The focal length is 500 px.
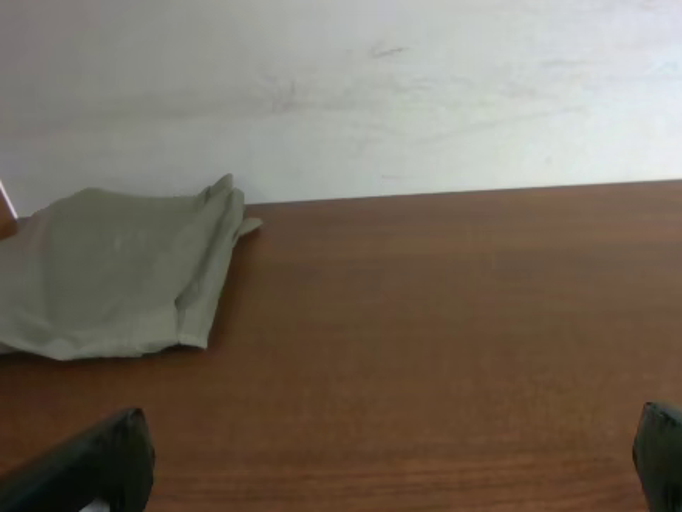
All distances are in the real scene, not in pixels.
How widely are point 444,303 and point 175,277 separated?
240 millimetres

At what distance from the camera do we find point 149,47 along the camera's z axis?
59.4 cm

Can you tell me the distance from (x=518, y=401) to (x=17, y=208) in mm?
711

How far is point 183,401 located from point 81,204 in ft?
1.139

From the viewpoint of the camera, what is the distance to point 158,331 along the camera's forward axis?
16.20 inches

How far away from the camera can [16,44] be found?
0.619 m

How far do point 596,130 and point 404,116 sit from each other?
22.4cm

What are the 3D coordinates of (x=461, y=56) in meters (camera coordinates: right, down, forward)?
(0.133, -0.220, 0.539)

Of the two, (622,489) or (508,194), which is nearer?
(622,489)

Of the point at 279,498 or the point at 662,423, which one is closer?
the point at 662,423

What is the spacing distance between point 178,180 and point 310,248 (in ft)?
0.775

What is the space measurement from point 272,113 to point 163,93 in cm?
13.2

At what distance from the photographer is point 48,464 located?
0.245 feet

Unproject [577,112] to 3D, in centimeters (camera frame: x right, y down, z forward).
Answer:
(27.0, -16.5, 54.5)

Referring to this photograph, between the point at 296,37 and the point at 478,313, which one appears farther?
the point at 296,37

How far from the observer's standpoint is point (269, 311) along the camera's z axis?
0.452 meters

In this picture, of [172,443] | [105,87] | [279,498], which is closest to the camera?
[279,498]

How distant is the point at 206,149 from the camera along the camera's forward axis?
0.644m

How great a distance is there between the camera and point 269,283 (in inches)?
19.44

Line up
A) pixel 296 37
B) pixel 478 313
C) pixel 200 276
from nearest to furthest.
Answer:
pixel 478 313 < pixel 200 276 < pixel 296 37

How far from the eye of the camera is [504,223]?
52.7 cm

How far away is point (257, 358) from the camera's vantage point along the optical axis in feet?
1.310

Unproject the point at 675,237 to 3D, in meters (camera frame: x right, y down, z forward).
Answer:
(0.325, -0.018, 0.453)
